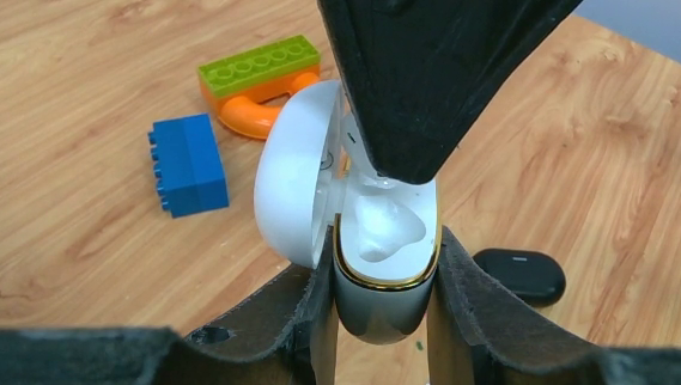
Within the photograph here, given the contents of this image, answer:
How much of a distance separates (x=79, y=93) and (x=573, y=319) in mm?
411

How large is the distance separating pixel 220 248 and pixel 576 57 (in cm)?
41.3

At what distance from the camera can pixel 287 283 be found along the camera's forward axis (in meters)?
0.102

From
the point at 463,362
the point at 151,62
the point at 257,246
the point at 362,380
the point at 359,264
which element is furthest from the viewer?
the point at 151,62

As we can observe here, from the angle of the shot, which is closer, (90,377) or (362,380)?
(90,377)

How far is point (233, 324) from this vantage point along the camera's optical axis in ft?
0.271

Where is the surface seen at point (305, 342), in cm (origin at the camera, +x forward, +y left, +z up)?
(7.8, 0.5, -2.2)

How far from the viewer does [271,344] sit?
2.82 inches

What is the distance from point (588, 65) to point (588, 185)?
0.584 feet

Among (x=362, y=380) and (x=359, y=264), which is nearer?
(x=359, y=264)

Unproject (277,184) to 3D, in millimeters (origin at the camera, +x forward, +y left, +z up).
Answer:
(100, 12, 2)

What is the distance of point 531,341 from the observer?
0.072m

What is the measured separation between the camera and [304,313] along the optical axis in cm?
8.8

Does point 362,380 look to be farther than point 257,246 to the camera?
No

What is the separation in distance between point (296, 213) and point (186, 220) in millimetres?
283

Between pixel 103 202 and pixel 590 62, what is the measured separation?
18.76 inches

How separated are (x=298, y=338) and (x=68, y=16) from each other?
1.688ft

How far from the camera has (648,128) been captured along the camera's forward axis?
0.463 metres

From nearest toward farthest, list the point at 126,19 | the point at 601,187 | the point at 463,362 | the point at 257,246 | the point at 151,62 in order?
1. the point at 463,362
2. the point at 257,246
3. the point at 601,187
4. the point at 151,62
5. the point at 126,19

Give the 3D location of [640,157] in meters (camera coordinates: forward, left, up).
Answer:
(0.439, -0.270, 0.031)

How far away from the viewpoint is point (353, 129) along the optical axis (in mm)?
117

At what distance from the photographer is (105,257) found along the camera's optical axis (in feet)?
1.125

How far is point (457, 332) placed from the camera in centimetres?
8.6
